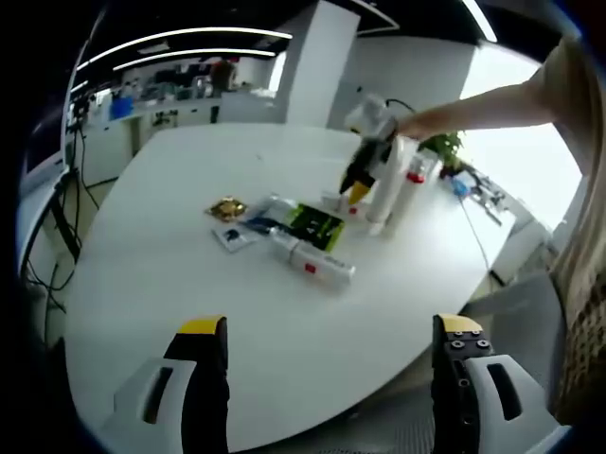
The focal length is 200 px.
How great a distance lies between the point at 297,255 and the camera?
10.20 inches

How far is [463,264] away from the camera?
37.3cm

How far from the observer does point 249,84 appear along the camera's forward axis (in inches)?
118.34

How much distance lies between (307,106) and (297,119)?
0.241m

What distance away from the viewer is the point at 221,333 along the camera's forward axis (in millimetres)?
82

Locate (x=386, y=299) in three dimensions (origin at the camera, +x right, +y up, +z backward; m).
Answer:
(0.089, -0.093, -0.260)

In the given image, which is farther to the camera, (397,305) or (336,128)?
(336,128)

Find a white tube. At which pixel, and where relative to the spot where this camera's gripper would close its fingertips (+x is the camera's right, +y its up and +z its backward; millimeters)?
(317, 265), offset (-4, 9, -129)

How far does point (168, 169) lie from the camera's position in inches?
15.32

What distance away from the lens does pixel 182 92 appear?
92.06 inches

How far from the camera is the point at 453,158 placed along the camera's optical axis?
0.866m

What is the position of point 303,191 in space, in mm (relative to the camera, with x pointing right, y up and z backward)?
(-43, 91, -438)

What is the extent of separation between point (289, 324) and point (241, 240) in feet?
0.471

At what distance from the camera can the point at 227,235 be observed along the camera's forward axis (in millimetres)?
277

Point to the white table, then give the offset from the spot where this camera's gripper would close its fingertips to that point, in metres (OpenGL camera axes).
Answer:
(170, 293), offset (-0.179, -0.022, -0.057)

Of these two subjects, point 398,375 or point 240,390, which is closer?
point 240,390

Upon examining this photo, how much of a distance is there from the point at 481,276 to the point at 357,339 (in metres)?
0.363

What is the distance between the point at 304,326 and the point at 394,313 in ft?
0.404

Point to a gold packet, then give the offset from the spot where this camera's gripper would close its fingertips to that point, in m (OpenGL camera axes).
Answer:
(225, 209), offset (-0.168, 0.092, -0.199)

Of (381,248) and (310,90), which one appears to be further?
(310,90)

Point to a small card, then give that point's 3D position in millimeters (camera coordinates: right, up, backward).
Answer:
(228, 239), at (-138, -10, -273)
